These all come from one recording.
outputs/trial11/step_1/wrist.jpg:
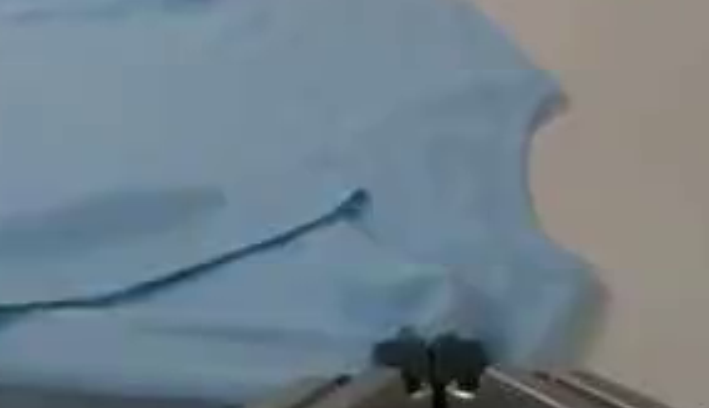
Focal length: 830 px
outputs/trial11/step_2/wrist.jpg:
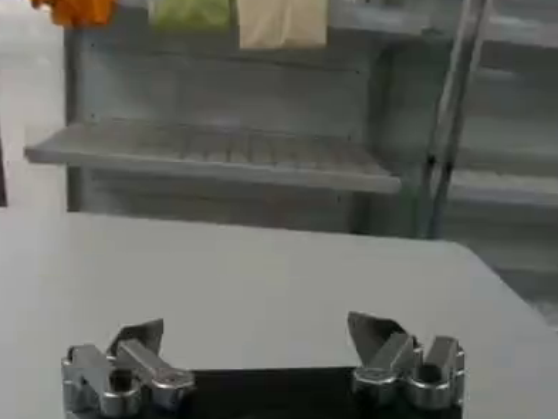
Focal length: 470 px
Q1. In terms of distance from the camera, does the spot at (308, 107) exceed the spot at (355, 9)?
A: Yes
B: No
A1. A

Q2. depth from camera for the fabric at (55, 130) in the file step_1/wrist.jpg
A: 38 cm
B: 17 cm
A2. A

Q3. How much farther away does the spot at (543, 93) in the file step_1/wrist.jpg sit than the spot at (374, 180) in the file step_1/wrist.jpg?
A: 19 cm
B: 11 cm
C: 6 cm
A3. C

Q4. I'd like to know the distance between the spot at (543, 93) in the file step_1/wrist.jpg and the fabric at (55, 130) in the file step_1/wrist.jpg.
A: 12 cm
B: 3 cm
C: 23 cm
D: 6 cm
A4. C

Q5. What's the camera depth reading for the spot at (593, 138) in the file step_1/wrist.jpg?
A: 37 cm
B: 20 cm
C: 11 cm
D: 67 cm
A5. A

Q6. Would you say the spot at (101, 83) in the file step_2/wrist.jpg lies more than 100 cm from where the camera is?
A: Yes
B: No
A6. A

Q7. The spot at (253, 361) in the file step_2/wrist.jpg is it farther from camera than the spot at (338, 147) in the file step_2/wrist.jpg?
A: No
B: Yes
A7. A

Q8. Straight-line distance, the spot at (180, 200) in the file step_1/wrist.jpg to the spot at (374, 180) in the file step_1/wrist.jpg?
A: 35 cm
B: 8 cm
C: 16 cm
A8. B

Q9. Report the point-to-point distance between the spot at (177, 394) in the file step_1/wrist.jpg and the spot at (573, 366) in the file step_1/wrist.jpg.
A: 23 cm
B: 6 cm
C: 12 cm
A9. C

